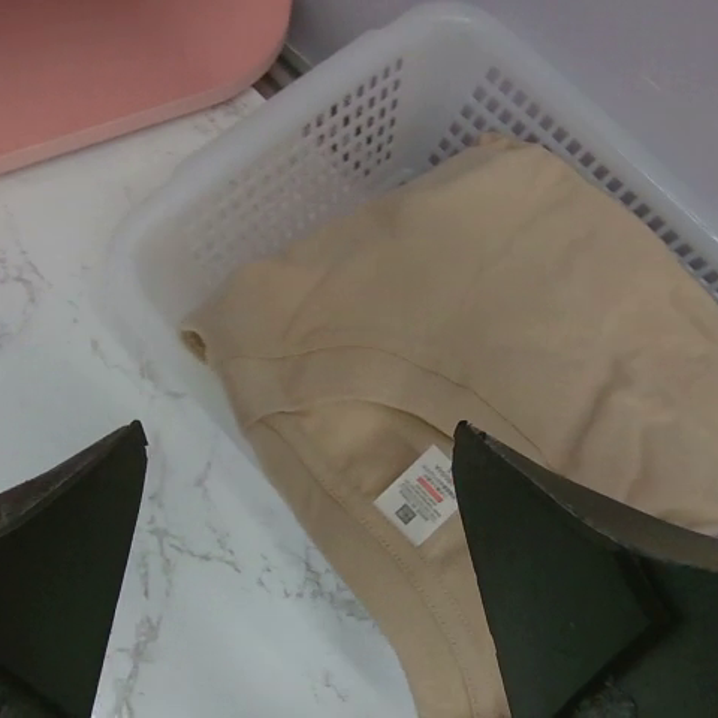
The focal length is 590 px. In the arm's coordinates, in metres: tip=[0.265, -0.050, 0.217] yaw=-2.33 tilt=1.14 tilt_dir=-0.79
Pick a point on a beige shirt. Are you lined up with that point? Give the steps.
Beige shirt: at (531, 299)
Where the gripper would land if it went straight down: (283, 471)
Offset right in the image ≈ 0.125 m
Offset up in the image ≈ 0.087 m
Image right, in the arm's axes = (cos(yaw), sin(yaw)) = (cos(-2.33), sin(-2.33)) = (-0.688, -0.725)
Image up, in the arm's axes = (-sin(yaw), cos(yaw)) = (0.725, -0.688)
Move = offset right × image right + offset up × image up = 0.125 × (-0.688, -0.725) + 0.087 × (0.725, -0.688) = (-0.023, -0.150) m
Goal = tip + move = (0.265, -0.050) + (-0.023, -0.150) = (0.242, -0.200) m
Length of the move = √((-0.023)² + (-0.150)²) = 0.152 m
Lined up (within 0.02 m)? 0.152 ≥ 0.02, so no
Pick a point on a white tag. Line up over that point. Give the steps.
White tag: at (421, 491)
Where the gripper would land if it went straight down: (283, 471)
Offset right in the image ≈ 0.055 m
Offset up in the image ≈ -0.009 m
Image right, in the arm's axes = (cos(yaw), sin(yaw)) = (cos(-2.33), sin(-2.33)) = (-0.688, -0.725)
Image up, in the arm's axes = (-sin(yaw), cos(yaw)) = (0.725, -0.688)
Move = offset right × image right + offset up × image up = 0.055 × (-0.688, -0.725) + (-0.009) × (0.725, -0.688) = (-0.044, -0.034) m
Goal = tip + move = (0.265, -0.050) + (-0.044, -0.034) = (0.221, -0.084) m
Length of the move = √((-0.044)² + (-0.034)²) = 0.056 m
Lined up before the move (within 0.02 m)? 0.056 ≥ 0.02, so no
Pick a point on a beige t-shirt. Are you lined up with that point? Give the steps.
Beige t-shirt: at (501, 329)
Where the gripper would land if it went straight down: (283, 471)
Offset right in the image ≈ 0.107 m
Offset up in the image ≈ 0.069 m
Image right, in the arm's axes = (cos(yaw), sin(yaw)) = (cos(-2.33), sin(-2.33)) = (-0.688, -0.725)
Image up, in the arm's axes = (-sin(yaw), cos(yaw)) = (0.725, -0.688)
Move = offset right × image right + offset up × image up = 0.107 × (-0.688, -0.725) + 0.069 × (0.725, -0.688) = (-0.024, -0.125) m
Goal = tip + move = (0.265, -0.050) + (-0.024, -0.125) = (0.241, -0.175) m
Length of the move = √((-0.024)² + (-0.125)²) = 0.127 m
Lined up (within 0.02 m)? 0.127 ≥ 0.02, so no
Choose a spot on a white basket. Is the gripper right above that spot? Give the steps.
White basket: at (320, 142)
Where the gripper would land if it went straight down: (283, 471)
Offset right in the image ≈ 0.022 m
Offset up in the image ≈ 0.185 m
Image right, in the arm's axes = (cos(yaw), sin(yaw)) = (cos(-2.33), sin(-2.33)) = (-0.688, -0.725)
Image up, in the arm's axes = (-sin(yaw), cos(yaw)) = (0.725, -0.688)
Move = offset right × image right + offset up × image up = 0.022 × (-0.688, -0.725) + 0.185 × (0.725, -0.688) = (0.119, -0.143) m
Goal = tip + move = (0.265, -0.050) + (0.119, -0.143) = (0.384, -0.193) m
Length of the move = √(0.119² + (-0.143)²) = 0.186 m
Lined up (within 0.02 m)? 0.186 ≥ 0.02, so no
